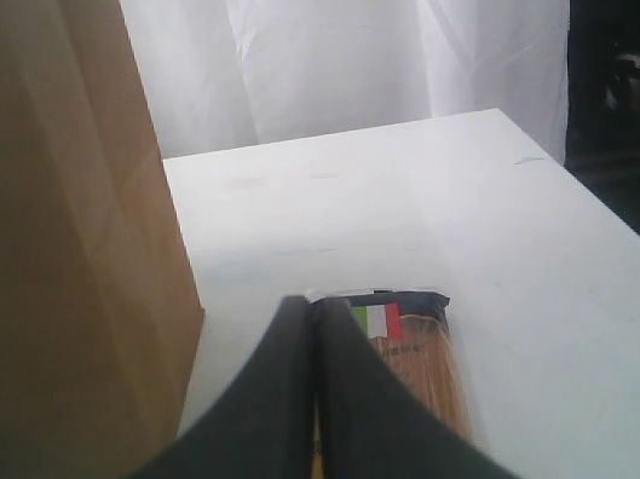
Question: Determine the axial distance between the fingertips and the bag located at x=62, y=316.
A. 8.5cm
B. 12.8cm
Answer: B.

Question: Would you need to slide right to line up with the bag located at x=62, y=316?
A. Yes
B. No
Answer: B.

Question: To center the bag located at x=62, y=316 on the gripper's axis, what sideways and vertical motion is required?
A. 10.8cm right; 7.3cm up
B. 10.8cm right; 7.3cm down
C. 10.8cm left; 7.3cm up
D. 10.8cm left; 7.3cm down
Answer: D.

